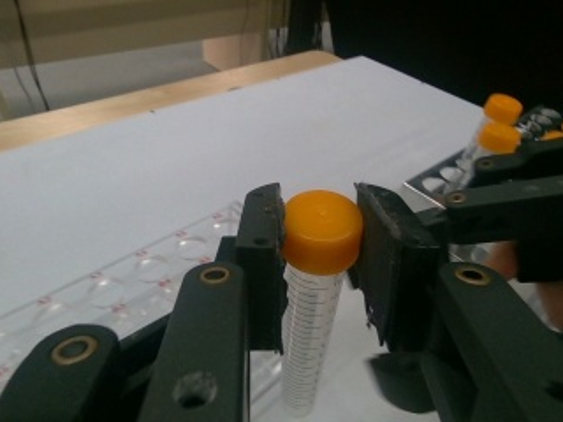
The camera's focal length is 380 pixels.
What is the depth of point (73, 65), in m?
2.13
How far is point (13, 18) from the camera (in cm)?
123.0
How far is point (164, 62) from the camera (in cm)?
228.4
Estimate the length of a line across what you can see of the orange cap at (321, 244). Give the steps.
True size ≈ 2.3 cm
Opposite edges: (320, 275), (325, 191)
Size in the image = √((325 − 320)² + (275 − 191)²) = 84 px
